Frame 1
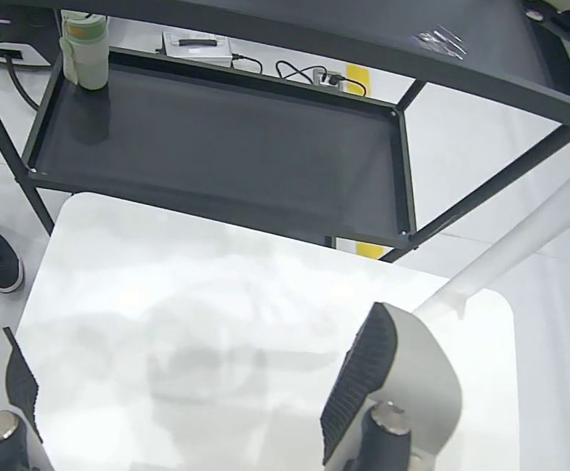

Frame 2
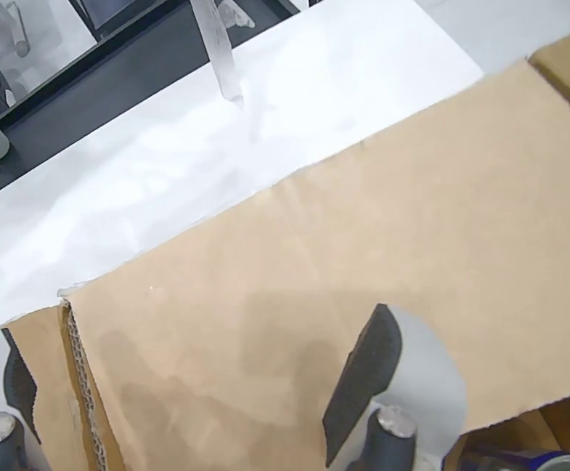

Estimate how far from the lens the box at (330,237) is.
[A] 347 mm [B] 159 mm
[B] 159 mm
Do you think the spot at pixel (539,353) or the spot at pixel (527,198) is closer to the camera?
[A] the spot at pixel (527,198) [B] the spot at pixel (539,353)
[B] the spot at pixel (539,353)
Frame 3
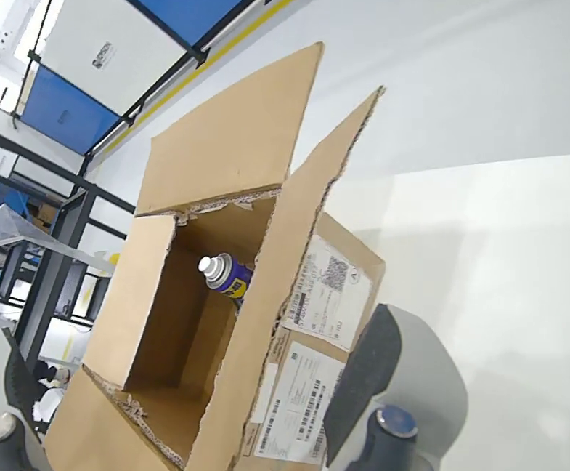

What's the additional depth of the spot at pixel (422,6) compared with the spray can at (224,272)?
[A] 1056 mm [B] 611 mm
[A] 1056 mm
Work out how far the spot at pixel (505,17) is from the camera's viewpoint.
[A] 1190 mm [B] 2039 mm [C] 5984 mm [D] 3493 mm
[A] 1190 mm
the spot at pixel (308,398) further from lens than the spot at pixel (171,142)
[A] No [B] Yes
[A] No
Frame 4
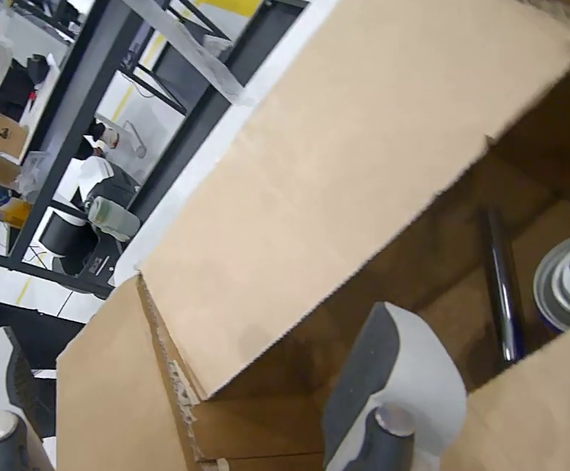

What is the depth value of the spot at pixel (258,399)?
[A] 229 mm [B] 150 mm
[A] 229 mm
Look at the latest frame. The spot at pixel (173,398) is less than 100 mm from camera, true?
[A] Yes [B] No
[B] No
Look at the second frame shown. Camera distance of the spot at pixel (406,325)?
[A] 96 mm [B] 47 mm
[A] 96 mm
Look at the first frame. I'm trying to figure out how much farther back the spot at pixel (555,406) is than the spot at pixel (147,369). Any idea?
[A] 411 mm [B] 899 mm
[B] 899 mm
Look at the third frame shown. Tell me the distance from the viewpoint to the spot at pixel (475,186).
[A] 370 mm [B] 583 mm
[A] 370 mm
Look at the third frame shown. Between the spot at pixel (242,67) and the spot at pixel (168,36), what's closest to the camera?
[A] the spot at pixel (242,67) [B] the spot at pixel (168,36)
[A] the spot at pixel (242,67)
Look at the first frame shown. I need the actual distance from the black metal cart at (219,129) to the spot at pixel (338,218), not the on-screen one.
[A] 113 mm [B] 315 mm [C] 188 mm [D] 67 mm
[B] 315 mm
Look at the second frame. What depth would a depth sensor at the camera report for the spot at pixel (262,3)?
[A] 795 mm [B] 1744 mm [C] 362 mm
[A] 795 mm
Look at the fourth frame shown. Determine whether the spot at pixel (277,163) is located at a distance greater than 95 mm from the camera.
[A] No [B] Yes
[B] Yes
